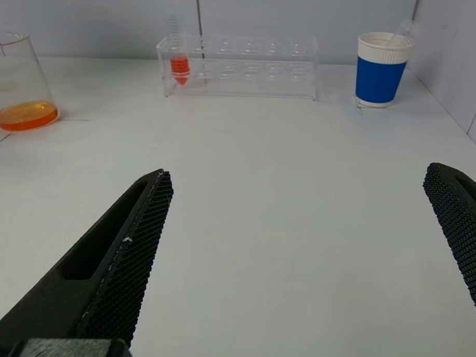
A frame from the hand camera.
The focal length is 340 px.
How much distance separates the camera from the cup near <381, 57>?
Maybe 45.3 cm.
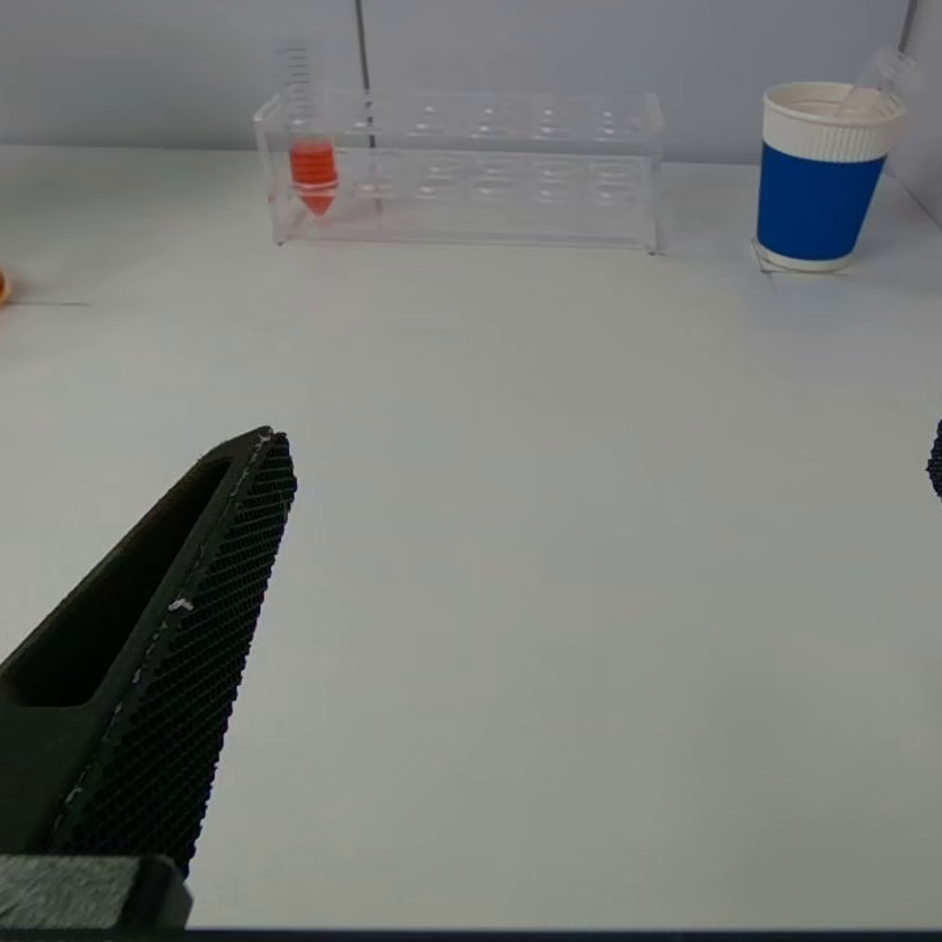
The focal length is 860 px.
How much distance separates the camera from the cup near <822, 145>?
Maybe 45.2 cm.
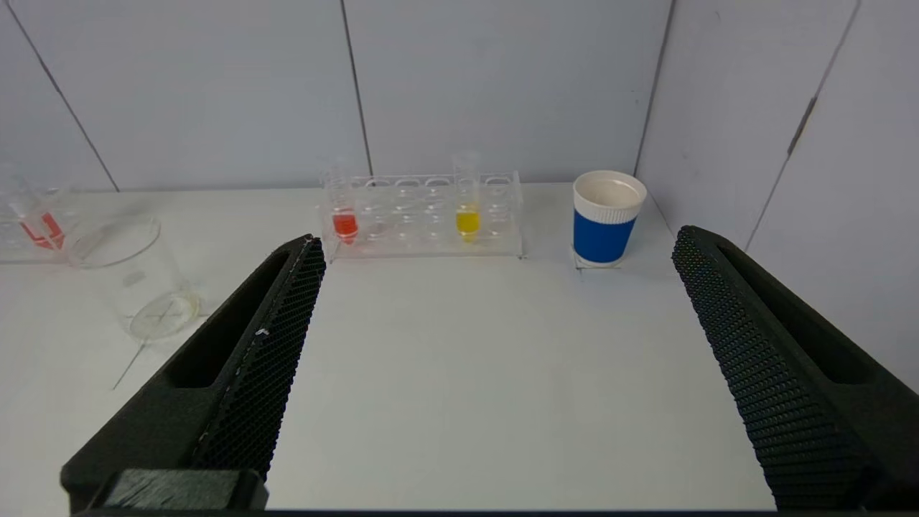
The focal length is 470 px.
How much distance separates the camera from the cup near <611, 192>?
Maybe 51.7 cm.
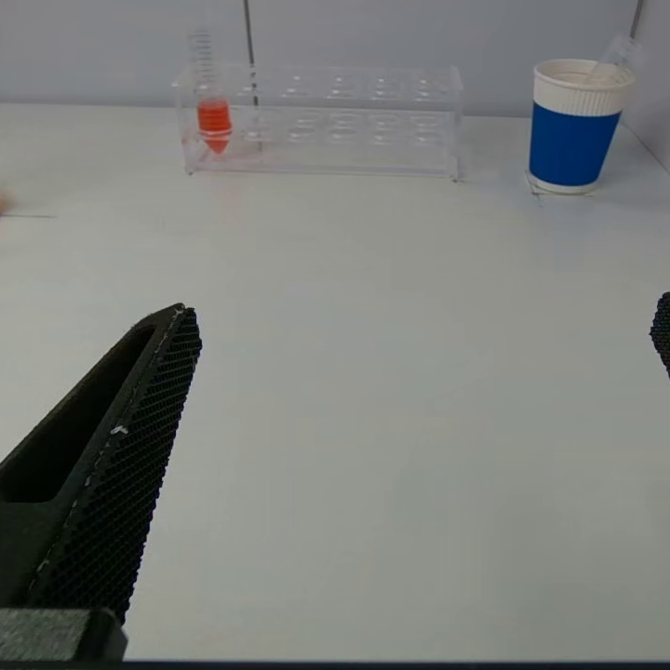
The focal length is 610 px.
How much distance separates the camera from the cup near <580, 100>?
Maybe 45.1 cm.
